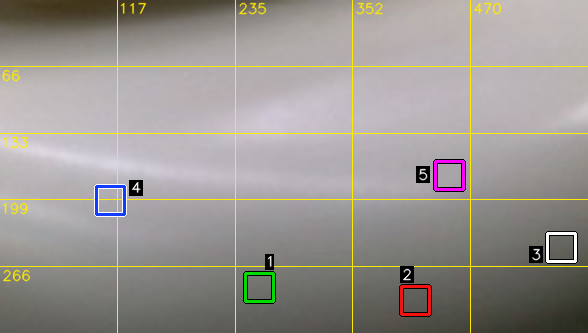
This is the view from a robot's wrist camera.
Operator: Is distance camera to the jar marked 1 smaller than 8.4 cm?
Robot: yes
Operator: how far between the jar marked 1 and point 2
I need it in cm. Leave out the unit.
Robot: 1.1
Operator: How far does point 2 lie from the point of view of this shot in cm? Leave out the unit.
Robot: 4.7
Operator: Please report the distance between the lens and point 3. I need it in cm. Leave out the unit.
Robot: 5.1
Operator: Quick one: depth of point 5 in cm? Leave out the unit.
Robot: 5.0
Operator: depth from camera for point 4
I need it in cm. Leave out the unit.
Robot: 4.5
